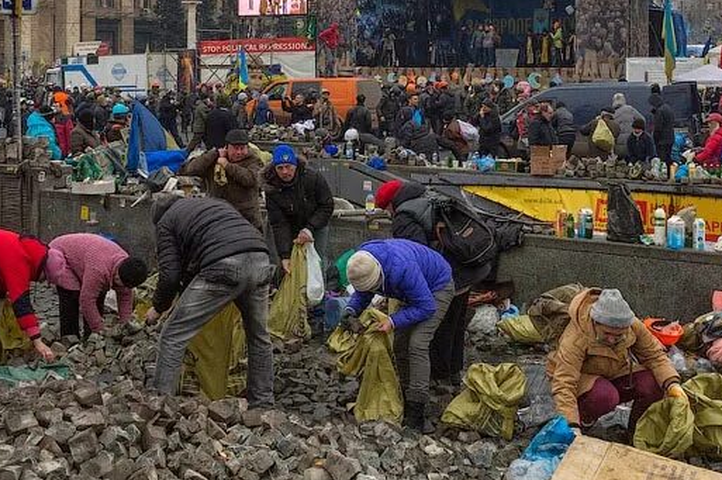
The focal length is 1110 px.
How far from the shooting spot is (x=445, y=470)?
613 centimetres

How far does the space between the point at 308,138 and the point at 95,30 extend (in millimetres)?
57868

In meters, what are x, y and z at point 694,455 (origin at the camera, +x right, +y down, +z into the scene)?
(1.93, 1.23, 6.50)

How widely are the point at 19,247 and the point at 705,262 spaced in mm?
5598

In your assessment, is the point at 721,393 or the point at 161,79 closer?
the point at 721,393

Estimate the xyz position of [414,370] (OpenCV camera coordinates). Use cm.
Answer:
(35, 83, 726)

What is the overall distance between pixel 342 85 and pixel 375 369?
19381mm

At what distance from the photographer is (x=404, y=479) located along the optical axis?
5.86 m

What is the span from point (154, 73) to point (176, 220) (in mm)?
30604

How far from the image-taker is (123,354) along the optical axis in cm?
836

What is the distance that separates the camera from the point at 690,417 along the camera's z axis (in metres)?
6.34

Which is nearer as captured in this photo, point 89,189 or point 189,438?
point 189,438

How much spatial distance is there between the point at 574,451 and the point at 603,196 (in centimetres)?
598

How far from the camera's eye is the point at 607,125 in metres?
15.7

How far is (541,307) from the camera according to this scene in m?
8.97

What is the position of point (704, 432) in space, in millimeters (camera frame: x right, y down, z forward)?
(1977, 1101, 6469)

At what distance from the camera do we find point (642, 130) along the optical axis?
16171 millimetres

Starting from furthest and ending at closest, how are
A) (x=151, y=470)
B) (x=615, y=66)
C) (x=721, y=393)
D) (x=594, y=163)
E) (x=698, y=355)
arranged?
(x=615, y=66)
(x=594, y=163)
(x=698, y=355)
(x=721, y=393)
(x=151, y=470)

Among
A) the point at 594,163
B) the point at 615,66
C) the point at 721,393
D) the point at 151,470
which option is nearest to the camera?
the point at 151,470

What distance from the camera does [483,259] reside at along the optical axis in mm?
7613

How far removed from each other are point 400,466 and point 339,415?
1.65 metres

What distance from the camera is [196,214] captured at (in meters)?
6.83

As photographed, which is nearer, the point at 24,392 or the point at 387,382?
the point at 24,392
